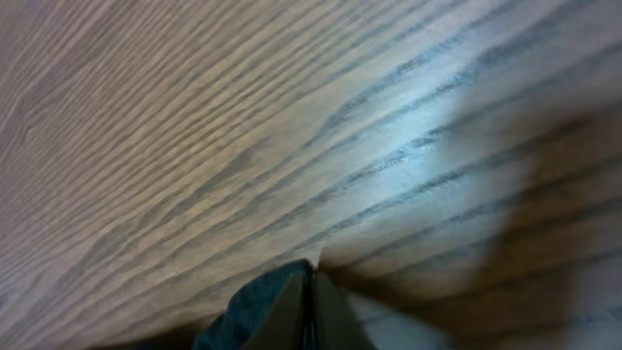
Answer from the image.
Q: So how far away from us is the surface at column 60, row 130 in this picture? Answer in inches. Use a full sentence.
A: The range from the camera to the surface at column 60, row 130 is 6.9 inches.
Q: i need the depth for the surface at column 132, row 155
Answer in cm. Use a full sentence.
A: The camera is separated from the surface at column 132, row 155 by 14.6 centimeters.
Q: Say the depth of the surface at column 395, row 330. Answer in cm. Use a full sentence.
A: The surface at column 395, row 330 sits 9.5 centimeters from the camera.
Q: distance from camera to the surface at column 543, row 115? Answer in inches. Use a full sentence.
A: The depth of the surface at column 543, row 115 is 2.9 inches.
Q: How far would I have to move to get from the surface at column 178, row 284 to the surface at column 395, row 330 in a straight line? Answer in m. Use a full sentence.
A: The real-world distance between the surface at column 178, row 284 and the surface at column 395, row 330 is approximately 0.096 meters.
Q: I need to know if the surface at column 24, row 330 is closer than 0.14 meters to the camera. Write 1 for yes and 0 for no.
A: 0
